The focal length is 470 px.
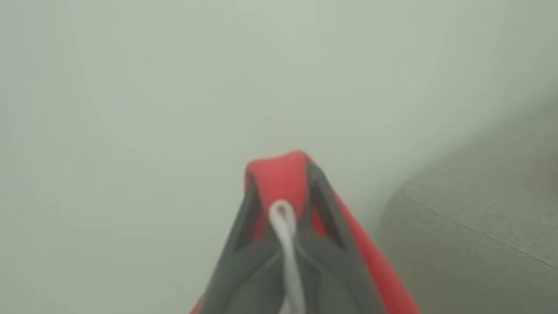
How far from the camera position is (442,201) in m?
0.66

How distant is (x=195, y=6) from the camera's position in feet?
2.04

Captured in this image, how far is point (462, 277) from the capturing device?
1.966 ft

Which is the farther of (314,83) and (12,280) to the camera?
(314,83)

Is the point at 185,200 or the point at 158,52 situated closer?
the point at 158,52

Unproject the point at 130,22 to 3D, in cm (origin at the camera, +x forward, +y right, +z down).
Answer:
(58.7, -18.4, -16.8)

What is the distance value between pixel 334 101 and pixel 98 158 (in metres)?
0.38

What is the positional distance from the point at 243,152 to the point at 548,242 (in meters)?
0.43

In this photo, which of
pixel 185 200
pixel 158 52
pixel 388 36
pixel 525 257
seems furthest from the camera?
pixel 388 36

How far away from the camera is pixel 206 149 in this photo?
70.0cm

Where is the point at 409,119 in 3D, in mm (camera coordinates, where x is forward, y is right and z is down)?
(901, 257, -73)

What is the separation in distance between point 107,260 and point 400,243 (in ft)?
1.41

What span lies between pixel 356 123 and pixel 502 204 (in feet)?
0.99

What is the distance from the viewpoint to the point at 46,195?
1.989 feet

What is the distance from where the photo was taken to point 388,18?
0.79 metres

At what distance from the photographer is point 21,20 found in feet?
1.74

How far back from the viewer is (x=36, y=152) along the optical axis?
584 mm

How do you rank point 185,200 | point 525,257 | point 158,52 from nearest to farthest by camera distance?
1. point 525,257
2. point 158,52
3. point 185,200

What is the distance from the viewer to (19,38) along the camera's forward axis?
1.754 feet

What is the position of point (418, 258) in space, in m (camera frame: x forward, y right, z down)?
(0.670, 0.202, 0.146)

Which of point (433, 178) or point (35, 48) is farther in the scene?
point (433, 178)

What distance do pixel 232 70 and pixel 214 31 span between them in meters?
0.06

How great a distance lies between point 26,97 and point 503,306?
2.026 ft
